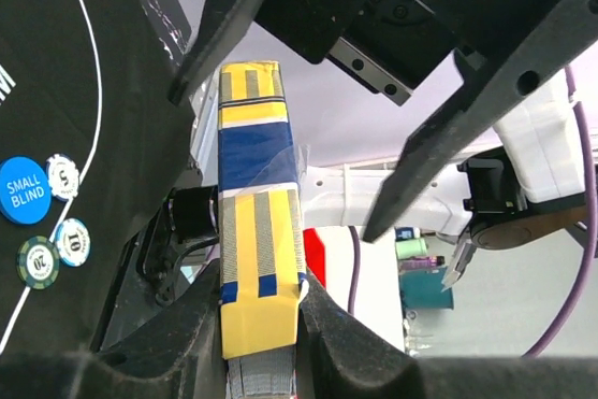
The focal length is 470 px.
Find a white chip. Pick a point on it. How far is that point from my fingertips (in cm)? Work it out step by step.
Where the fingertips would meet: pixel (261, 270), depth ≈ 14.9 cm
White chip: pixel (63, 175), depth ≈ 38.9 cm
Forward = object depth - fingertip depth = 38.9 - 14.9 = 24.0 cm
Right of the fingertips ≈ -17.0 cm
Down from the fingertips ≈ -5.1 cm
Straight-line distance = √(forward² + right² + down²) = √(24.0² + (-17.0)² + (-5.1)²) = 29.8 cm
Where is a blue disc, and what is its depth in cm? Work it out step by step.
Position in the image: (22, 194)
Opposite edges: (12, 158), (30, 224)
Span in pixels = √((30 - 12)² + (224 - 158)²) = 68 px
Real span ≈ 4.9 cm
Depth = focal length · real span / span in pixels = 470 · 4.9 / 68 = 33.9 cm
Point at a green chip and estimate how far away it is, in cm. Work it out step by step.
Position in the image: (38, 254)
Opposite edges: (38, 236), (38, 288)
Span in pixels = 288 - 236 = 52 px
Real span ≈ 4.0 cm
Depth = focal length · real span / span in pixels = 470 · 4.0 / 52 = 36.2 cm
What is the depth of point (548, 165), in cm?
39.6
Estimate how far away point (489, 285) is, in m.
2.761
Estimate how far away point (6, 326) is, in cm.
31.9
